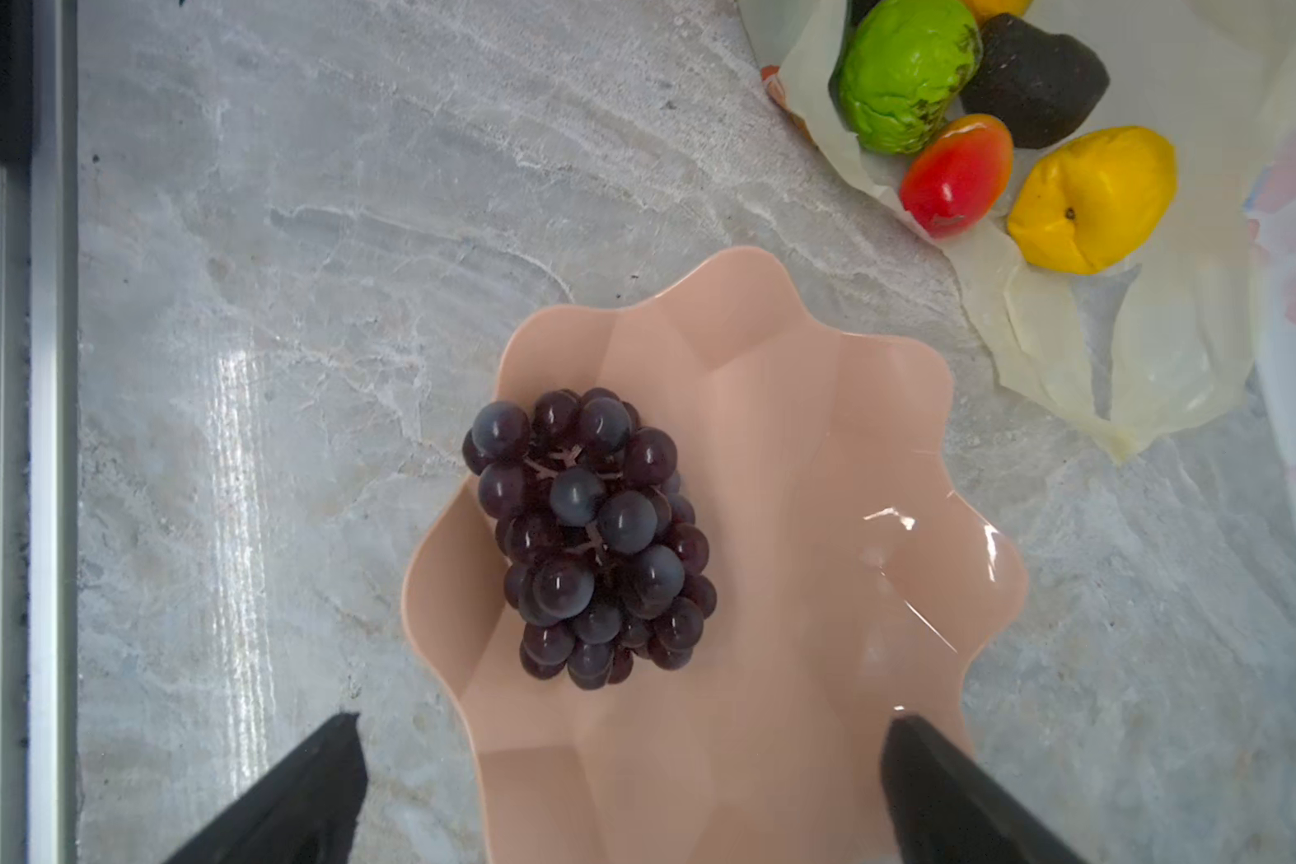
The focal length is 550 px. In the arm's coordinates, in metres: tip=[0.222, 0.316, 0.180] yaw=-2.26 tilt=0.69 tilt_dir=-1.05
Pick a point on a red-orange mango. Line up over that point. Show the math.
Red-orange mango: pixel (956, 174)
Spot straight below the gripper: (553, 641)
Error right in the image ≈ 0.214 m
Error up in the image ≈ 0.218 m
Image right, in the arm's axes = (cos(yaw), sin(yaw)) = (cos(-2.26), sin(-2.26)) = (-0.636, -0.772)
Image up, in the arm's axes = (-sin(yaw), cos(yaw)) = (0.772, -0.636)
Move = error right · image right + error up · image up = 0.214 · (-0.636, -0.772) + 0.218 · (0.772, -0.636) = (0.032, -0.304) m
Target = tip + move = (0.222, 0.316) + (0.032, -0.304) = (0.254, 0.012) m
Length of the move = √(0.032² + (-0.304)²) = 0.306 m
Lined up before moving (within 0.02 m)? 0.306 ≥ 0.02, so no
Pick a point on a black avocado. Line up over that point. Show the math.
Black avocado: pixel (1034, 87)
Spot straight below the gripper: (553, 641)
Error right in the image ≈ 0.277 m
Error up in the image ≈ 0.280 m
Image right, in the arm's axes = (cos(yaw), sin(yaw)) = (cos(-2.26), sin(-2.26)) = (-0.636, -0.772)
Image up, in the arm's axes = (-sin(yaw), cos(yaw)) = (0.772, -0.636)
Move = error right · image right + error up · image up = 0.277 · (-0.636, -0.772) + 0.280 · (0.772, -0.636) = (0.040, -0.392) m
Target = tip + move = (0.222, 0.316) + (0.040, -0.392) = (0.262, -0.076) m
Length of the move = √(0.040² + (-0.392)²) = 0.394 m
Lined up before moving (within 0.02 m)? 0.394 ≥ 0.02, so no
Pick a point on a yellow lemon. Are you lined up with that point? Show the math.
Yellow lemon: pixel (1092, 198)
Spot straight below the gripper: (553, 641)
Error right in the image ≈ 0.297 m
Error up in the image ≈ 0.211 m
Image right, in the arm's axes = (cos(yaw), sin(yaw)) = (cos(-2.26), sin(-2.26)) = (-0.636, -0.772)
Image up, in the arm's axes = (-sin(yaw), cos(yaw)) = (0.772, -0.636)
Move = error right · image right + error up · image up = 0.297 · (-0.636, -0.772) + 0.211 · (0.772, -0.636) = (-0.026, -0.363) m
Target = tip + move = (0.222, 0.316) + (-0.026, -0.363) = (0.196, -0.047) m
Length of the move = √((-0.026)² + (-0.363)²) = 0.364 m
Lined up (within 0.02 m)? 0.364 ≥ 0.02, so no
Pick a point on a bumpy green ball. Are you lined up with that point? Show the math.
Bumpy green ball: pixel (906, 71)
Spot straight below the gripper: (553, 641)
Error right in the image ≈ 0.175 m
Error up in the image ≈ 0.258 m
Image right, in the arm's axes = (cos(yaw), sin(yaw)) = (cos(-2.26), sin(-2.26)) = (-0.636, -0.772)
Image up, in the arm's axes = (-sin(yaw), cos(yaw)) = (0.772, -0.636)
Move = error right · image right + error up · image up = 0.175 · (-0.636, -0.772) + 0.258 · (0.772, -0.636) = (0.088, -0.299) m
Target = tip + move = (0.222, 0.316) + (0.088, -0.299) = (0.310, 0.017) m
Length of the move = √(0.088² + (-0.299)²) = 0.312 m
Lined up (within 0.02 m)? 0.312 ≥ 0.02, so no
